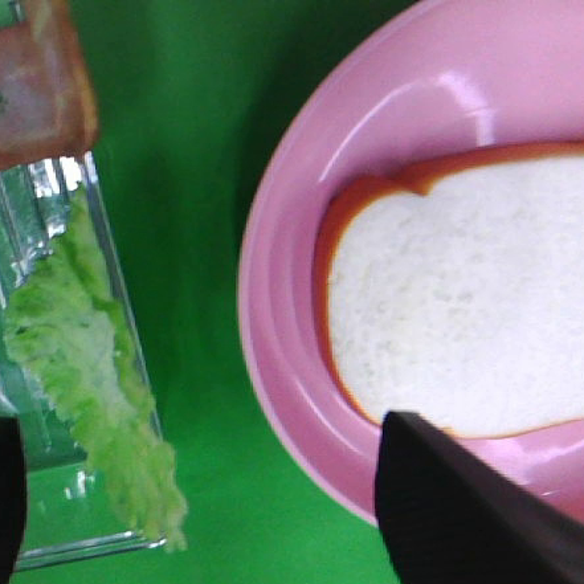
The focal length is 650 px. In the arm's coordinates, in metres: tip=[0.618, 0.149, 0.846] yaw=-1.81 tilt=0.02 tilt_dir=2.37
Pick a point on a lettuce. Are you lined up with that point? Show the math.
Lettuce: at (69, 334)
Spot straight below the gripper: (195, 250)
Gap right in the picture ≈ -0.045 m
Gap up in the picture ≈ -0.031 m
Picture right, in the arm's axes = (cos(yaw), sin(yaw)) = (cos(-1.81), sin(-1.81)) = (-0.237, -0.972)
Picture up, in the arm's axes = (-sin(yaw), cos(yaw)) = (0.972, -0.237)
Move = gap right * picture right + gap up * picture up = -0.045 * (-0.237, -0.972) + (-0.031) * (0.972, -0.237) = (-0.019, 0.051) m
New position = tip + move = (0.618, 0.149) + (-0.019, 0.051) = (0.599, 0.200) m
Distance to move = sqrt((-0.019)^2 + 0.051^2) = 0.054 m
Lined up (within 0.02 m)? 0.054 >= 0.02, so no
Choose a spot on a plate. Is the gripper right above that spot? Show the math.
Plate: at (457, 76)
Spot straight below the gripper: (195, 250)
Gap right in the picture ≈ 0.083 m
Gap up in the picture ≈ 0.061 m
Picture right, in the arm's axes = (cos(yaw), sin(yaw)) = (cos(-1.81), sin(-1.81)) = (-0.237, -0.972)
Picture up, in the arm's axes = (-sin(yaw), cos(yaw)) = (0.972, -0.237)
Move = gap right * picture right + gap up * picture up = 0.083 * (-0.237, -0.972) + 0.061 * (0.972, -0.237) = (0.040, -0.095) m
New position = tip + move = (0.618, 0.149) + (0.040, -0.095) = (0.658, 0.054) m
Distance to move = sqrt(0.040^2 + (-0.095)^2) = 0.103 m
Lined up (within 0.02 m)? 0.103 >= 0.02, so no
